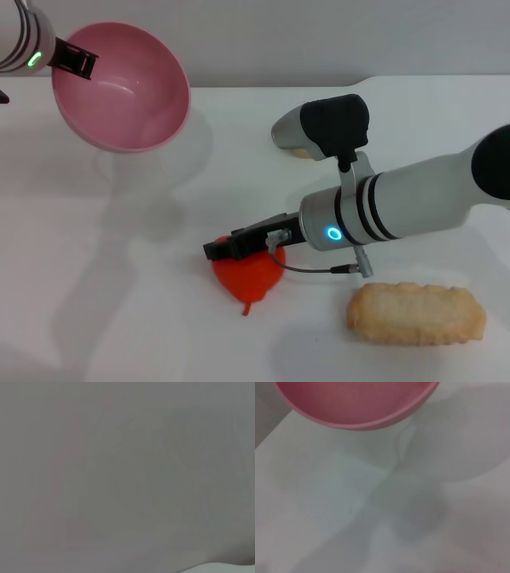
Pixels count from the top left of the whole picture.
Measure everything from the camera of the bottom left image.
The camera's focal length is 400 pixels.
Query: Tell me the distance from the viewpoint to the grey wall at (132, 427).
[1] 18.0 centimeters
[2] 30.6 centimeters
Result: [2]
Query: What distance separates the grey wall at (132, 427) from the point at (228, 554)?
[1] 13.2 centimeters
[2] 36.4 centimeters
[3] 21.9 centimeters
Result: [3]
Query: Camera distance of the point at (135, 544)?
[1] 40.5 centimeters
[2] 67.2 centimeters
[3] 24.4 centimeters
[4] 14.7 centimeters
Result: [1]
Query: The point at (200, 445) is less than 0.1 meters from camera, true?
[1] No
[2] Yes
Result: [1]
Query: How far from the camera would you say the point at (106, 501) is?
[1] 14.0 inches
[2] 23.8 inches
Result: [1]
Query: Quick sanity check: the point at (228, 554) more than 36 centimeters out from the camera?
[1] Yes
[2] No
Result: [1]
